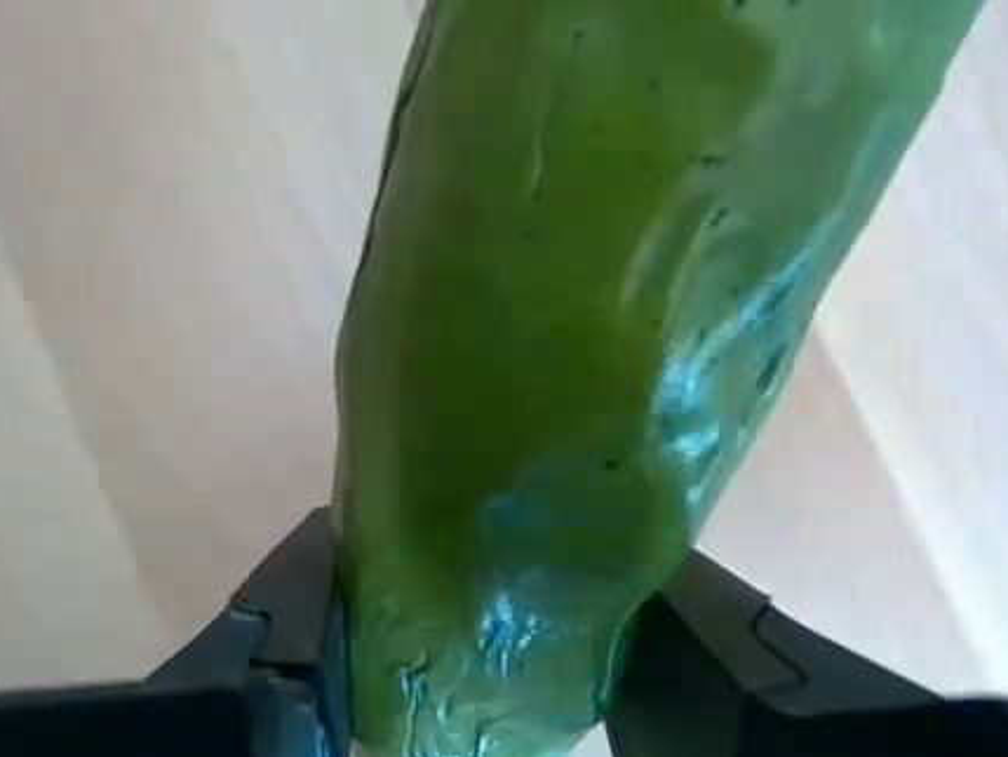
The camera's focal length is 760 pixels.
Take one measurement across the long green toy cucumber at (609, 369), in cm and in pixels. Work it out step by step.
Actual span ≈ 3.8 cm
Edge pixels: (368, 241), (750, 444)
Span in pixels = sqrt((750 - 368)^2 + (444 - 241)^2) = 433 px
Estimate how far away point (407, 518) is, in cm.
7.2
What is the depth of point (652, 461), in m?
0.064
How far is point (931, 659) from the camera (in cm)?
14.4
